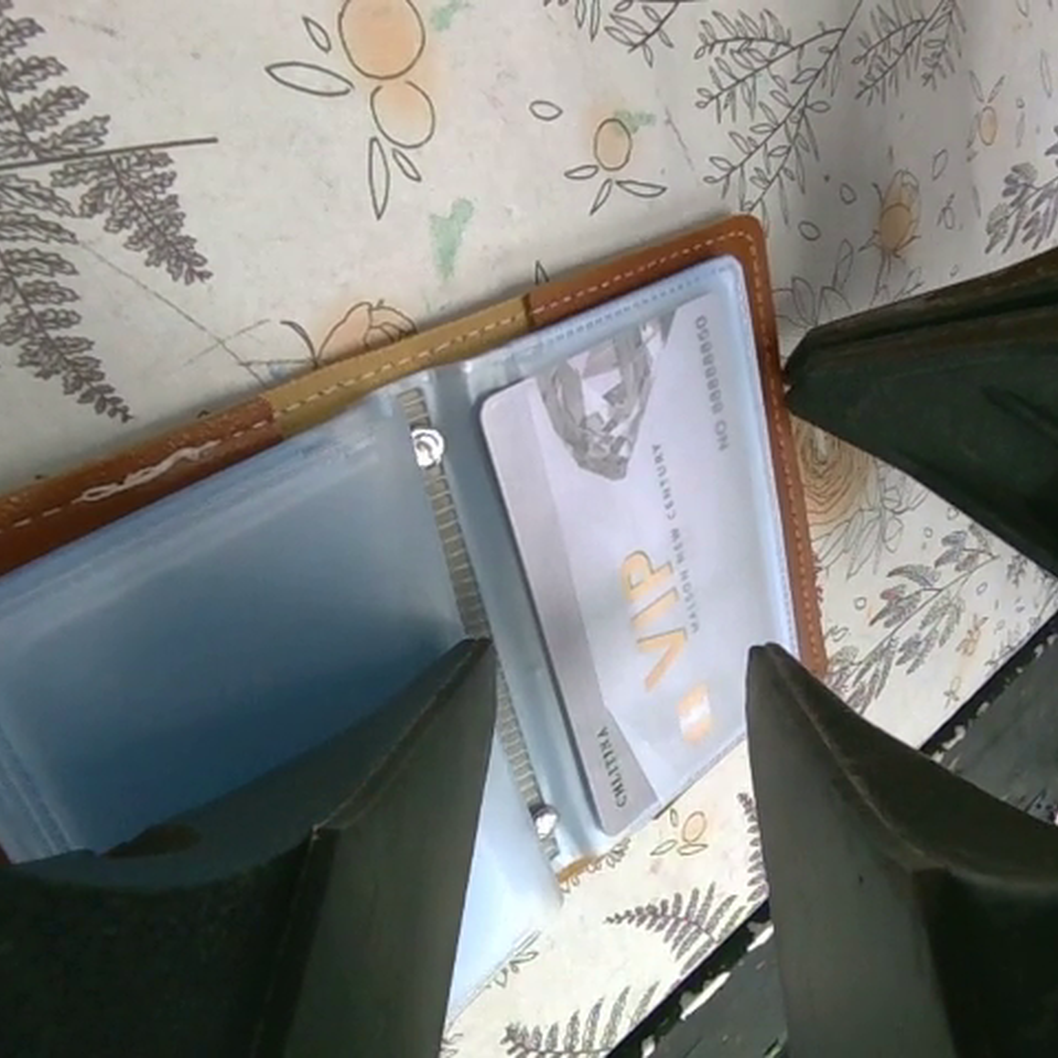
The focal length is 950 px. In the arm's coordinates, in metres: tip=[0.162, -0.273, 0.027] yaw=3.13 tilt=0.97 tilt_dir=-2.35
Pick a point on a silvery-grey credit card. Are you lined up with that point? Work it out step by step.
Silvery-grey credit card: at (627, 435)
Where the gripper would land if lowered straight down: (572, 641)
Gap right in the picture ≈ 0.012 m
Gap up in the picture ≈ 0.033 m
Picture right, in the arm's axes = (cos(yaw), sin(yaw)) = (cos(3.13), sin(3.13)) = (-1.000, 0.012)
Picture up, in the arm's axes = (-sin(yaw), cos(yaw)) = (-0.012, -1.000)
Move = gap right * picture right + gap up * picture up = 0.012 * (-1.000, 0.012) + 0.033 * (-0.012, -1.000) = (-0.012, -0.033) m
New position = tip + move = (0.162, -0.273) + (-0.012, -0.033) = (0.150, -0.306) m
Distance to move = sqrt((-0.012)^2 + (-0.033)^2) = 0.035 m
Lined up (within 0.02 m)? 0.035 >= 0.02, so no
